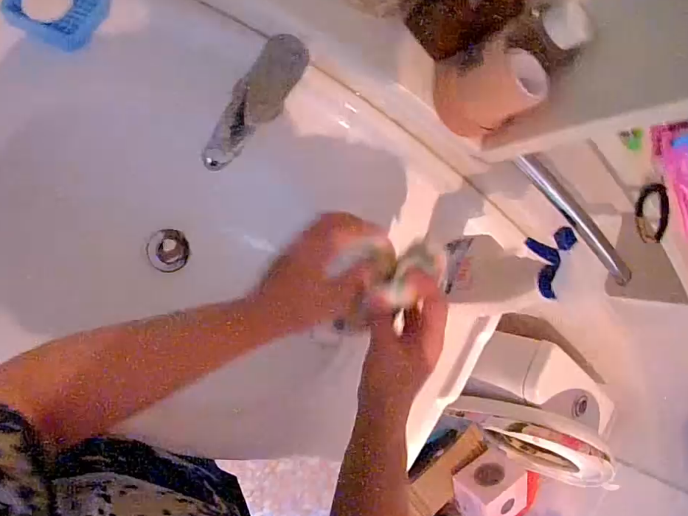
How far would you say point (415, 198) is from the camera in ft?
1.895

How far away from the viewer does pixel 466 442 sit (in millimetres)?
895

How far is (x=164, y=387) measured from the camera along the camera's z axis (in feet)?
1.011

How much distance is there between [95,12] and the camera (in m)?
0.410

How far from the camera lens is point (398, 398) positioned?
37.9 cm

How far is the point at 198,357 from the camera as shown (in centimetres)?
32.9

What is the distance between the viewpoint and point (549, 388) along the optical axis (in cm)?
82.5

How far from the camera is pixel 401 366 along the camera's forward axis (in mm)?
377
